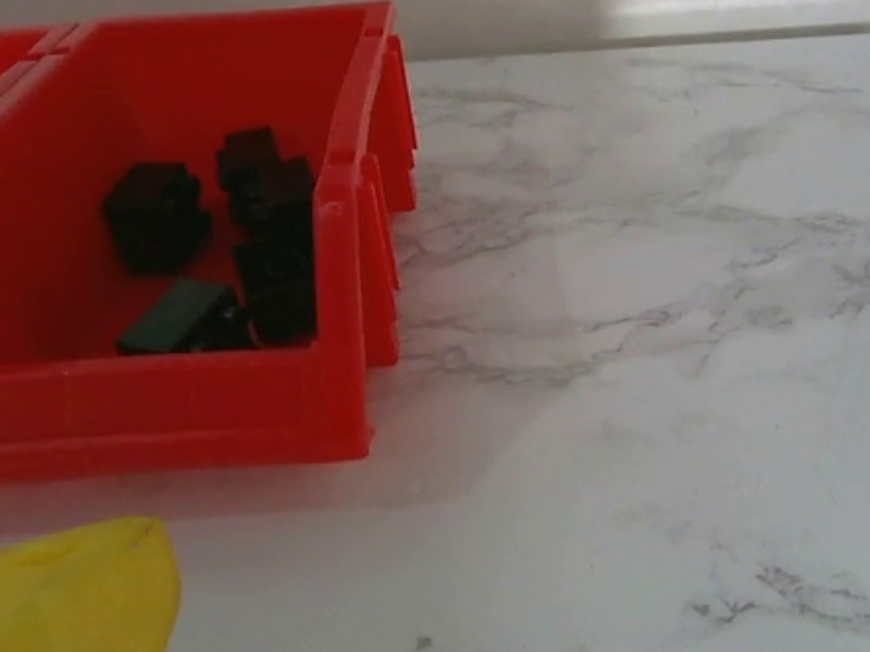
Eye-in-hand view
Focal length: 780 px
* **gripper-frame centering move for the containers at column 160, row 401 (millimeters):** 100 left, 40 down
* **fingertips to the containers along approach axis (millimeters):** 91
